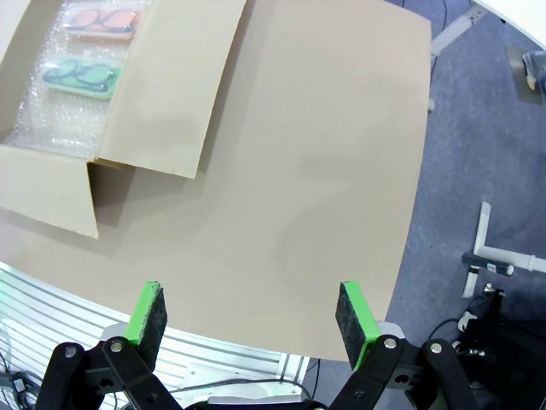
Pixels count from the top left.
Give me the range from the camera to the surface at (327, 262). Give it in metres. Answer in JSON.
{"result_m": 0.433}
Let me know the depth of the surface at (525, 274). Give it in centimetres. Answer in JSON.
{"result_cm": 139.8}
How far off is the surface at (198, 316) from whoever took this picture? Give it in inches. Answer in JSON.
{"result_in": 16.7}
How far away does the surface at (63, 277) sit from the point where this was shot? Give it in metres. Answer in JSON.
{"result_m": 0.412}
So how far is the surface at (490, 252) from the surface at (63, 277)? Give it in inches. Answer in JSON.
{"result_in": 64.0}
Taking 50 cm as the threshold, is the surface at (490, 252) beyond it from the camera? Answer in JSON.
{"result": true}
